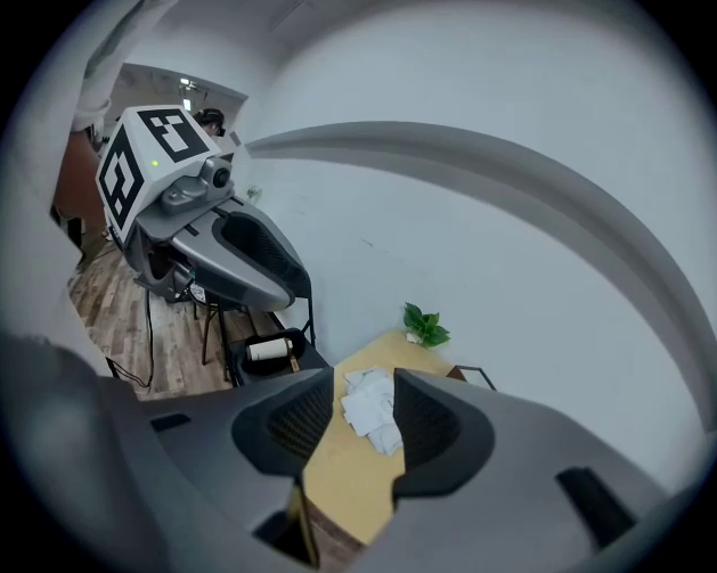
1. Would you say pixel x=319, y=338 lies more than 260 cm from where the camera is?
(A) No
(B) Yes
A
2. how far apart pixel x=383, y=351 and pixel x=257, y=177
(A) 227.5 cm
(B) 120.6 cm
A
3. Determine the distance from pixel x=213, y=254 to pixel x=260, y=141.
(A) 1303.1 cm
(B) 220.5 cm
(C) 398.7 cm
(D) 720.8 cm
B
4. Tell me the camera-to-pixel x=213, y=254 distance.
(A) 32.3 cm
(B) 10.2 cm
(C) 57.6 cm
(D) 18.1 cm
B
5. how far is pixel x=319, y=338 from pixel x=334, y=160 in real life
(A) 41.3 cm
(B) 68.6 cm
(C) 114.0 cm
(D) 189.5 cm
C
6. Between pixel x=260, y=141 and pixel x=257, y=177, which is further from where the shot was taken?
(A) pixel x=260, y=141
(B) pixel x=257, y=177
B
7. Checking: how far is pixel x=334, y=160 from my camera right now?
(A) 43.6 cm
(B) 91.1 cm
B
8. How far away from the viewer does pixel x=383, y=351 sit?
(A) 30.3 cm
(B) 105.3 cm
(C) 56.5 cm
C
